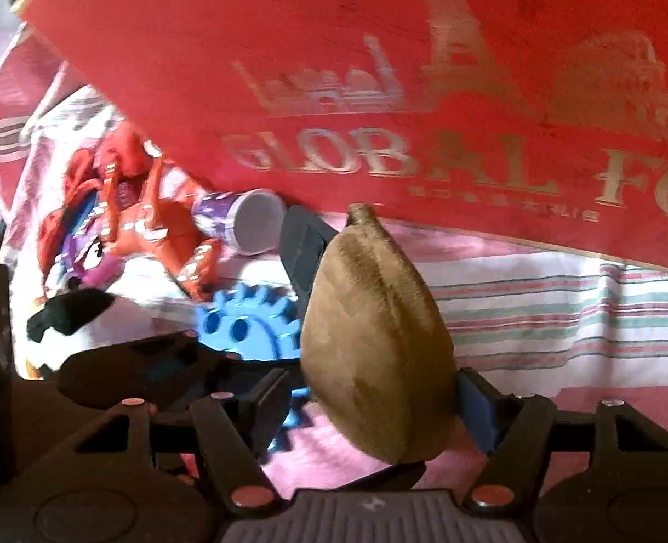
- Find the real distance, not the image one, between the brown pouch @ (380, 351) and the red box @ (473, 61). Use centimeters. Roughly is fine. Format: JSON
- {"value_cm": 11}
- Is distance camera to pixel (590, 215) smaller than 9 cm? Format: JSON
- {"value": false}
- Depth to the brown pouch @ (380, 351), please. Use centimeters. Roughly is fine. Format: JSON
- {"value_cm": 14}
- Taking depth into account, what's the distance between pixel (98, 58) and pixel (199, 295)? Use centimeters. Roughly is fine. Format: JSON
- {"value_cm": 19}
- How far away does the red box @ (473, 61) sit from the point where this was shot? Use centimeters. Roughly is fine. Format: JSON
- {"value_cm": 12}
